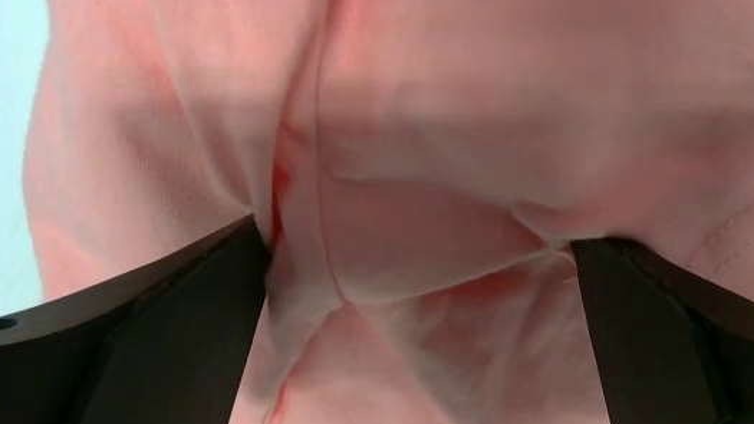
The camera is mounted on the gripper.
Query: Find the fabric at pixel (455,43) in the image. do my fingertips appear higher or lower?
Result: lower
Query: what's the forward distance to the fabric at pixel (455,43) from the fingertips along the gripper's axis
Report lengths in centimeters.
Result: 1.3 centimeters
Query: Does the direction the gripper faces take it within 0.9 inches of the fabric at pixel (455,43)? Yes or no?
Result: no
